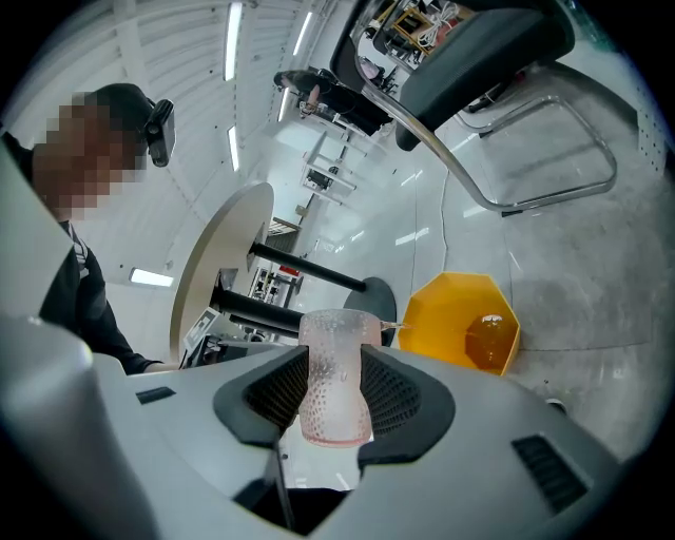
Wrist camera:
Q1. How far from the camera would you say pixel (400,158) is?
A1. approximately 119.2cm

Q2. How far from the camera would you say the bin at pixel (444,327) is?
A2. approximately 35.7cm

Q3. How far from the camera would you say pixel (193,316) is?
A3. approximately 29.6cm

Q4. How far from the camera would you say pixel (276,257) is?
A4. approximately 83.8cm

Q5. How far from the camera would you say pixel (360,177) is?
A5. approximately 218.6cm

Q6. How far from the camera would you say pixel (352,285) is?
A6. approximately 102.2cm

